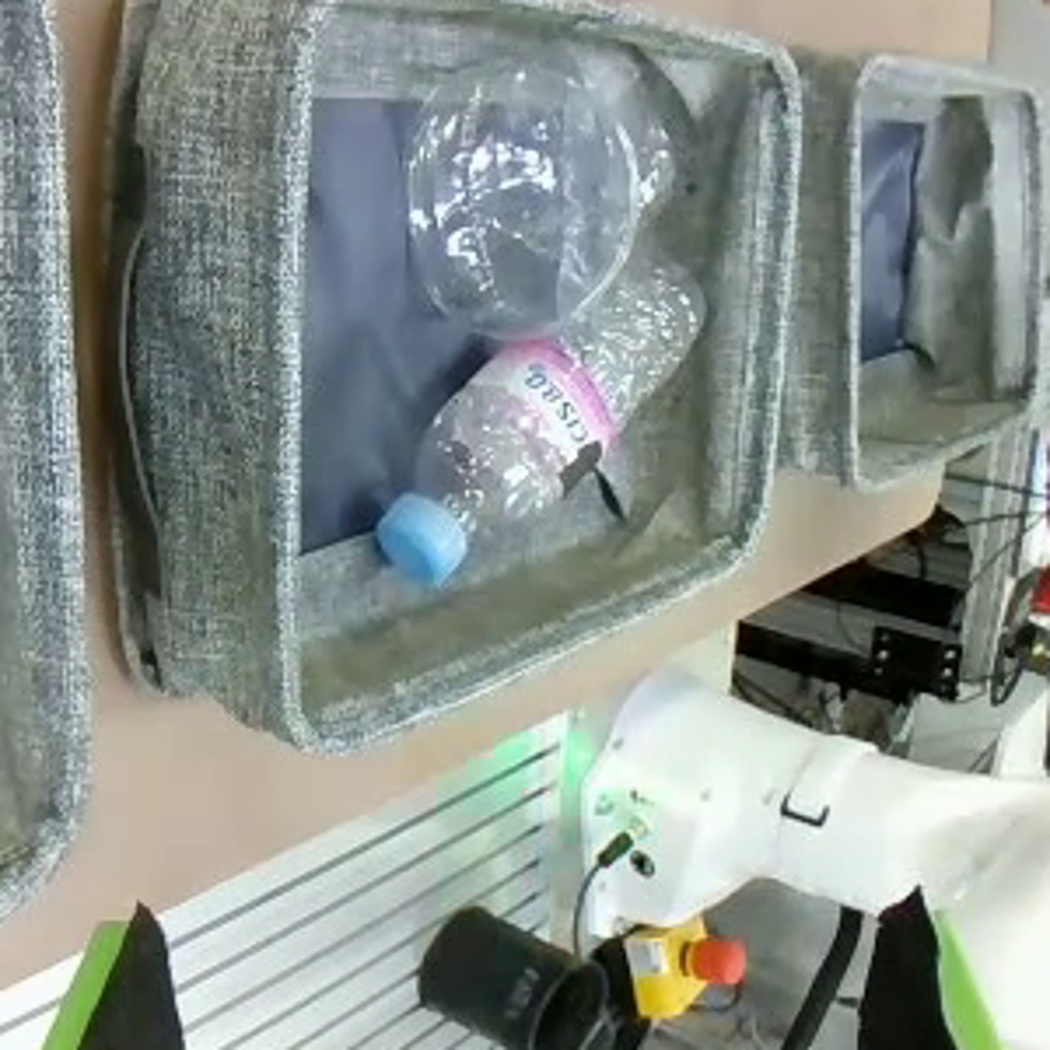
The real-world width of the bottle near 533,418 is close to 5 cm.
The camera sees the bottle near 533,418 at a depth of 45 cm.
